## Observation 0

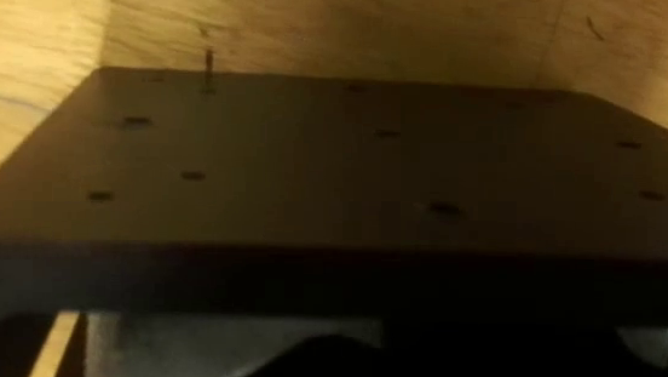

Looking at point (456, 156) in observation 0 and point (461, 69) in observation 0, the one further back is point (461, 69) in observation 0.
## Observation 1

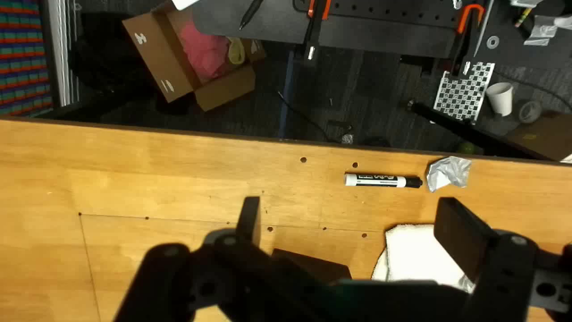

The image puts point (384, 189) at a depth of 20 inches.
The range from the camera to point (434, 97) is 54 inches.
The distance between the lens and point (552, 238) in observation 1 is 22 inches.
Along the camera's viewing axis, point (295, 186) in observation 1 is 20 inches out.
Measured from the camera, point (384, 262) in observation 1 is 22 inches away.
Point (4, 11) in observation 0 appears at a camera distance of 9 inches.
